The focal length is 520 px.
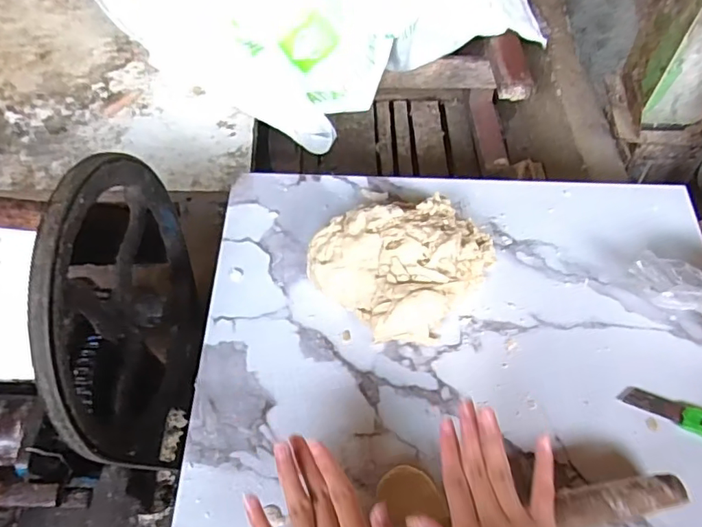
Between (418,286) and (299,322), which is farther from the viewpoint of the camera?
(299,322)

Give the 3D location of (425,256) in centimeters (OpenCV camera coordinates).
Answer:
(6.7, -0.4, 45.4)

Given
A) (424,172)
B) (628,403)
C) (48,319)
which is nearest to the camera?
(48,319)

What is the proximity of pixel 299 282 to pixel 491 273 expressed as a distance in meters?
0.186

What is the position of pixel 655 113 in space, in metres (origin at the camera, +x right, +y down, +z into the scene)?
(0.505, -0.245, 0.850)

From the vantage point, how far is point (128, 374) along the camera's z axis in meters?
0.491

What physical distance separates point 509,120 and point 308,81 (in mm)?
513

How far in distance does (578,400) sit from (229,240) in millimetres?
361

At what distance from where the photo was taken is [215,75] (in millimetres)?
968

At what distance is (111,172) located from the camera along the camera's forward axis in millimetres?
456

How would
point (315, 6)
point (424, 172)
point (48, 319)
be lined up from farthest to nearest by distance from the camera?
point (424, 172), point (315, 6), point (48, 319)

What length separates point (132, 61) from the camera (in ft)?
3.370

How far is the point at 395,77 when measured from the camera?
42.22 inches

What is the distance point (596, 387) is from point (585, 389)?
0.038 ft

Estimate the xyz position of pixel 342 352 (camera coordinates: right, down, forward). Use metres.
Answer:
(-0.006, 0.081, 0.465)

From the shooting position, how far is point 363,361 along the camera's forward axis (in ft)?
1.507

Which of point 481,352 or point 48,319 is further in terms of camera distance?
point 481,352

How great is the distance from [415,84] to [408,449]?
2.767ft

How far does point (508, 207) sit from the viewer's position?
1.818 ft

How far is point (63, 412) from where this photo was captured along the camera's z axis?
14.97 inches

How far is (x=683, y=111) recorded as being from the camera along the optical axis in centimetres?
84.6

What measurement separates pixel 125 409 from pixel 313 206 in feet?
0.856

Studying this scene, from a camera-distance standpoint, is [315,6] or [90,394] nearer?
[90,394]
